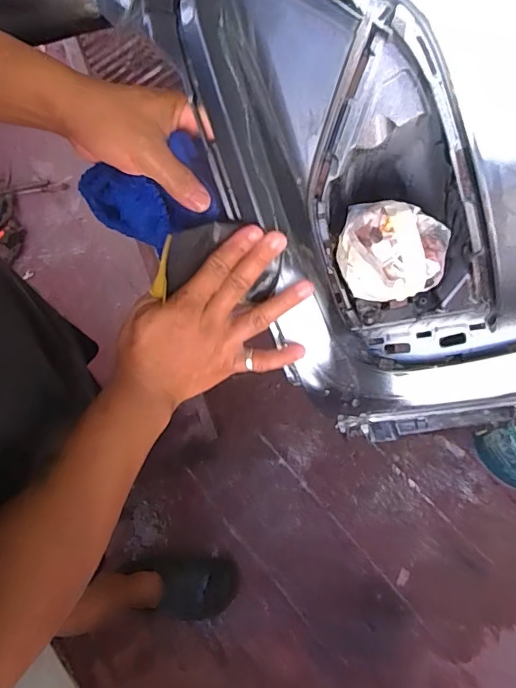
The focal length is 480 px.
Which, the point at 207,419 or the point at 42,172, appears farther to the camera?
the point at 42,172

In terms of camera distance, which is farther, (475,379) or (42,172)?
(42,172)

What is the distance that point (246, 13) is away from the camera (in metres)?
0.37

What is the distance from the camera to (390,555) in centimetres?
115.0

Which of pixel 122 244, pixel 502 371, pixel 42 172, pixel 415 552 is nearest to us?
pixel 502 371

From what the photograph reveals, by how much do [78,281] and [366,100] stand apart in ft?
4.05

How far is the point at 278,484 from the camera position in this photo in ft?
3.97

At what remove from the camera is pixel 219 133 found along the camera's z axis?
0.39m

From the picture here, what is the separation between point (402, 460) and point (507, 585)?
1.112 feet

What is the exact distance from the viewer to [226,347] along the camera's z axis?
0.42 m

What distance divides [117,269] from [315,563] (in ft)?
3.20

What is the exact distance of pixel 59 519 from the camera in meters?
0.33

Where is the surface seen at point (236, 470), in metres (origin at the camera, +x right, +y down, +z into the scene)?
(-0.057, 0.318, 1.220)

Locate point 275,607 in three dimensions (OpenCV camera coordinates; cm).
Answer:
(3.9, 61.1, 112.9)

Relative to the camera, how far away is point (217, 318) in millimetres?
403

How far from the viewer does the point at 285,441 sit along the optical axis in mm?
1237

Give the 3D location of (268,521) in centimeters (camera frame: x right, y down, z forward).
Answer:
(2.4, 43.4, 119.0)

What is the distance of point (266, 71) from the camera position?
38.1 cm

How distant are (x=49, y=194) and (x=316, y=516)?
1.31m

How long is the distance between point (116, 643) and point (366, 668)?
1.869 feet

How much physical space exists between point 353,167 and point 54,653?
1182 millimetres

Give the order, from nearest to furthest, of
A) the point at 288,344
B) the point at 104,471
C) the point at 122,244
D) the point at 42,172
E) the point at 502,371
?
the point at 104,471 < the point at 288,344 < the point at 502,371 < the point at 122,244 < the point at 42,172

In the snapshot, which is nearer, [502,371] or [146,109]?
[146,109]
